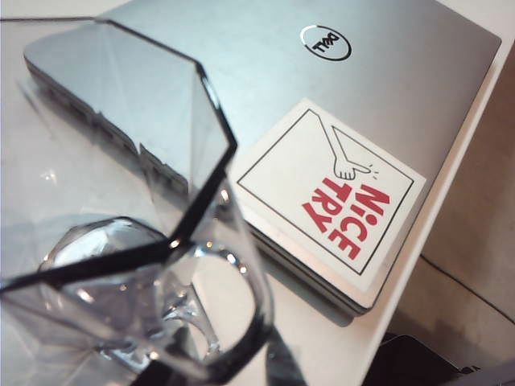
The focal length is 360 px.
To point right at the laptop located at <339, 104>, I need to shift 2.2 inches to the right and 0.6 inches up.
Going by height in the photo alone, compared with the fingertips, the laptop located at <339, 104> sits higher.
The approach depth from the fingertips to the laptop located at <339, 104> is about 6.8 inches.
